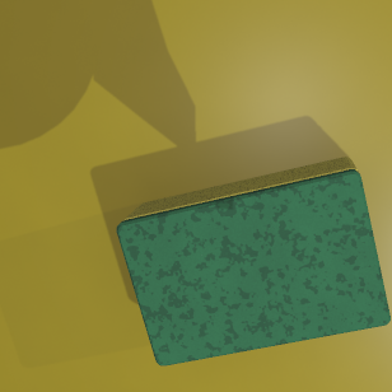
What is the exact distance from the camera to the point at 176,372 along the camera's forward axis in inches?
11.17

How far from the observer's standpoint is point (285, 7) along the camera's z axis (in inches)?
9.36

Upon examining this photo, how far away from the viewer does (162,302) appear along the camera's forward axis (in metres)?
0.236

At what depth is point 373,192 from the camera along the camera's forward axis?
0.248 metres

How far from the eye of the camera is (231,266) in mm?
228

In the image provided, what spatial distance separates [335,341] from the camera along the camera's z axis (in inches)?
10.49

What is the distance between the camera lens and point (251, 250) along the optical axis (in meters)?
0.225

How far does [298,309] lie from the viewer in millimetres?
227

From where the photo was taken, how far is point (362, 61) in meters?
0.237
